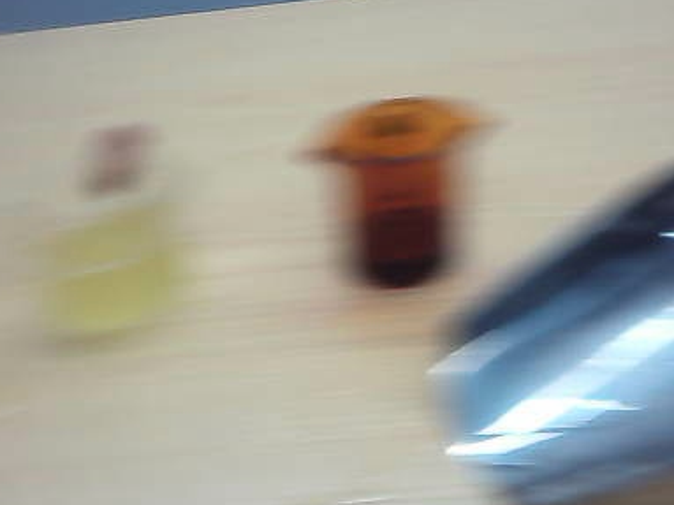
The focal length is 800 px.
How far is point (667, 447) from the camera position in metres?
0.24

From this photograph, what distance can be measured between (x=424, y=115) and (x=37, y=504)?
0.682 ft

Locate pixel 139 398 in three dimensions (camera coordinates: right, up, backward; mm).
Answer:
(-75, -56, -303)

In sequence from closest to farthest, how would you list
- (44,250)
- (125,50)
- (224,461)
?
1. (224,461)
2. (44,250)
3. (125,50)

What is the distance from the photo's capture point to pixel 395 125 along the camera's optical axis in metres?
0.33

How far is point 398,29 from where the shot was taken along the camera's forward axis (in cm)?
60.4

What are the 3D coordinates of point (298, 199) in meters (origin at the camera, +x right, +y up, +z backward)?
(-0.020, 0.027, -0.414)

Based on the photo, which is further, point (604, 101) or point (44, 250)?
point (604, 101)

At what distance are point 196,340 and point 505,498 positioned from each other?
0.14 m

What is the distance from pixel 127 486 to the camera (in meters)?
0.27

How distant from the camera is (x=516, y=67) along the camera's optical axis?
517mm

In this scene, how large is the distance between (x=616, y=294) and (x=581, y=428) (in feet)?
0.17

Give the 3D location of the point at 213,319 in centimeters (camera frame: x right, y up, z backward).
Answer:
(-5.2, -2.8, -33.8)

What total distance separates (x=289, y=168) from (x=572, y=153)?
5.94 inches

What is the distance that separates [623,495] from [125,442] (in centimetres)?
16.9

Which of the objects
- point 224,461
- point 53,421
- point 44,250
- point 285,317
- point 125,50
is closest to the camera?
point 224,461

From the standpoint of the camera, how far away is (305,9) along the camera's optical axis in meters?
0.67

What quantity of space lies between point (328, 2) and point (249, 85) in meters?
0.17

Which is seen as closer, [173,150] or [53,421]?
[53,421]

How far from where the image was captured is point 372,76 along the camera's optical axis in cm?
53.6

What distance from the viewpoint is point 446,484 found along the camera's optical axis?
250 millimetres

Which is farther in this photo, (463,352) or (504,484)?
(463,352)

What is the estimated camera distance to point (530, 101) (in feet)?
1.56
